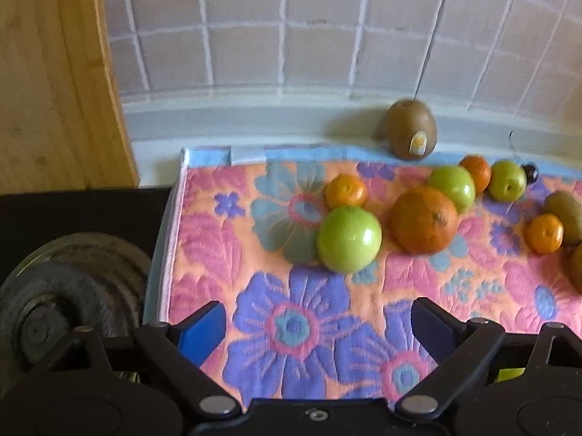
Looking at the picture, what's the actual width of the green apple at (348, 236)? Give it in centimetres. 5.1 cm
